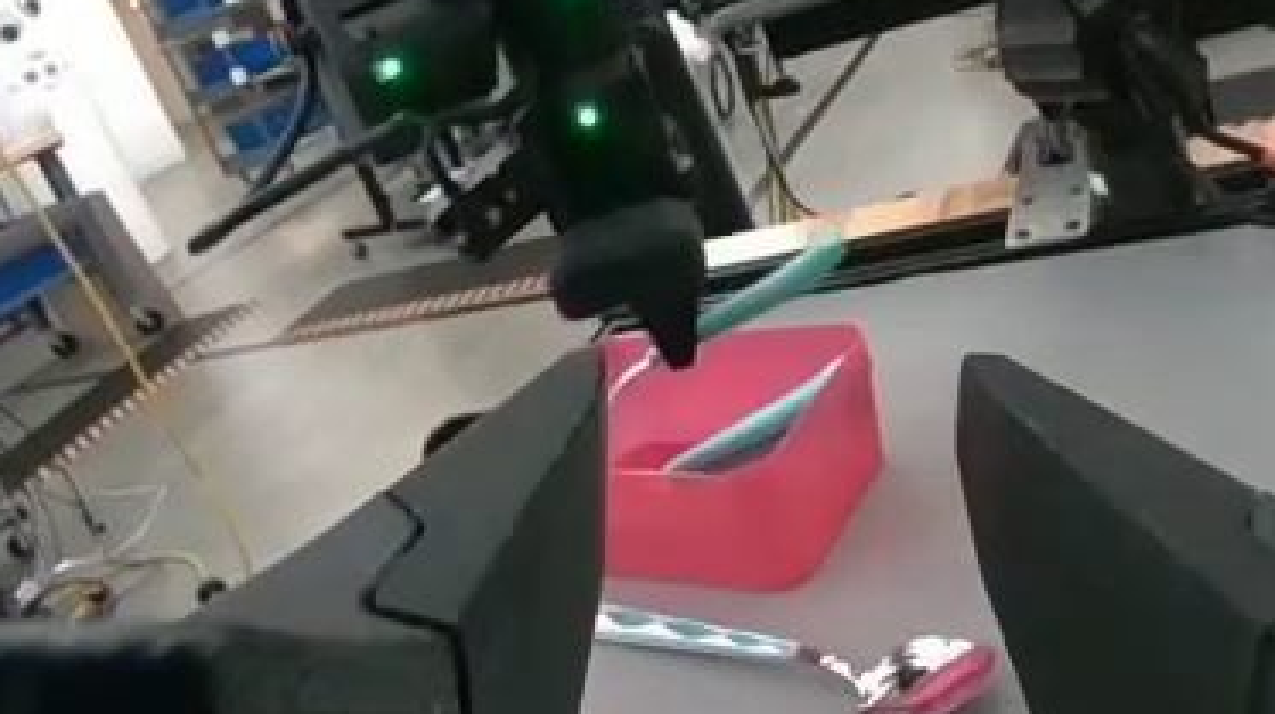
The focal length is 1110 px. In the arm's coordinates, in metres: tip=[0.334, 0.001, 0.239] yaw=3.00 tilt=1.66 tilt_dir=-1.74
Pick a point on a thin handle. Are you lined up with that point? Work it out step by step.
Thin handle: pixel (634, 626)
Where the gripper would land if lowered vertically: below the image
Offset right in the image ~ -0.111 m
Offset up in the image ~ 0.316 m
Image right, in the arm's axes = (cos(yaw), sin(yaw)) = (cos(3.00), sin(3.00)) = (-0.990, 0.141)
Image up, in the arm's axes = (-sin(yaw), cos(yaw)) = (-0.141, -0.990)
Move = offset right * image right + offset up * image up = -0.111 * (-0.990, 0.141) + 0.316 * (-0.141, -0.990) = (0.065, -0.328) m
New position = tip + move = (0.334, 0.001) + (0.065, -0.328) = (0.399, -0.327) m
Length of the move = sqrt(0.065**2 + (-0.328)**2) = 0.334 m
Lined up (within 0.02 m)? 0.334 >= 0.02, so no
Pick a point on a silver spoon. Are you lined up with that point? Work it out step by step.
Silver spoon: pixel (931, 674)
Where the gripper would land if lowered vertically: below the image
Offset right in the image ~ 0.005 m
Offset up in the image ~ 0.231 m
Image right, in the arm's axes = (cos(yaw), sin(yaw)) = (cos(3.00), sin(3.00)) = (-0.990, 0.141)
Image up, in the arm's axes = (-sin(yaw), cos(yaw)) = (-0.141, -0.990)
Move = offset right * image right + offset up * image up = 0.005 * (-0.990, 0.141) + 0.231 * (-0.141, -0.990) = (-0.038, -0.228) m
New position = tip + move = (0.334, 0.001) + (-0.038, -0.228) = (0.296, -0.227) m
Length of the move = sqrt((-0.038)**2 + (-0.228)**2) = 0.231 m
Lined up (within 0.02 m)? 0.231 >= 0.02, so no
